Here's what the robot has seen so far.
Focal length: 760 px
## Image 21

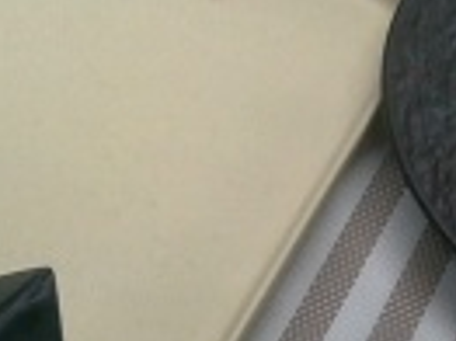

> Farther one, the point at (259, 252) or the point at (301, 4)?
The point at (301, 4)
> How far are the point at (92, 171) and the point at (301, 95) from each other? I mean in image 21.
7 cm
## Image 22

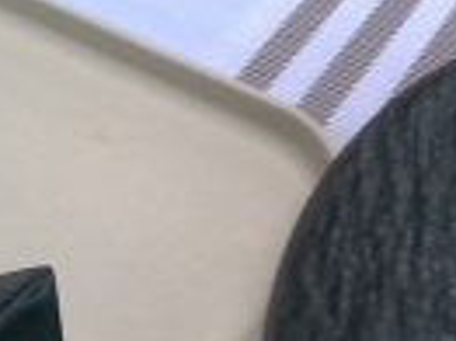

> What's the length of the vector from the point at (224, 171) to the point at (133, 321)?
5 cm
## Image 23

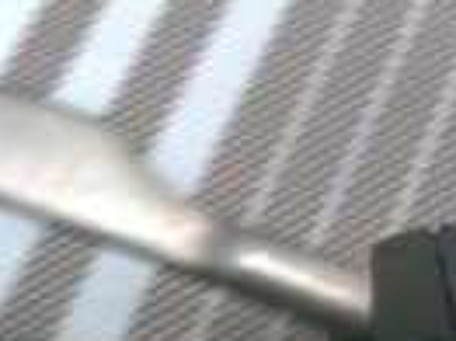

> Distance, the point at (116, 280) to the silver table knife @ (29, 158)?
3 cm
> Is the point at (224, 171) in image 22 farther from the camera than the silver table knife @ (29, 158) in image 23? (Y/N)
Y
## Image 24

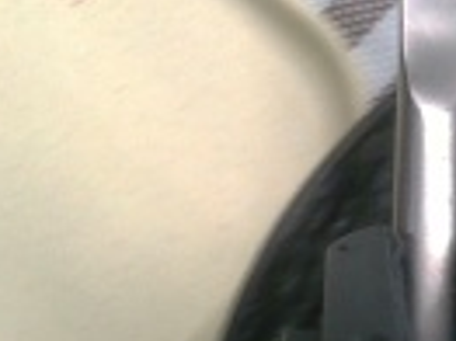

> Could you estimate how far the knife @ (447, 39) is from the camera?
11 cm
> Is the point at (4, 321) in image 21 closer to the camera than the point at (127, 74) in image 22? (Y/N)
Y
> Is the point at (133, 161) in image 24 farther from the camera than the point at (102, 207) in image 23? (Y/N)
Y
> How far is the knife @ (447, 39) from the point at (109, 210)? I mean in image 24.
9 cm
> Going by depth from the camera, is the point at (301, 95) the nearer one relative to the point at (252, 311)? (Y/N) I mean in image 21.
N
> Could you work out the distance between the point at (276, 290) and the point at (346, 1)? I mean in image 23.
6 cm
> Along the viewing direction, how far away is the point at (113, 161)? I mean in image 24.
17 cm
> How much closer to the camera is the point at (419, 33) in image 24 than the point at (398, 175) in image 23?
3 cm
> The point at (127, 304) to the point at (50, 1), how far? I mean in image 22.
11 cm
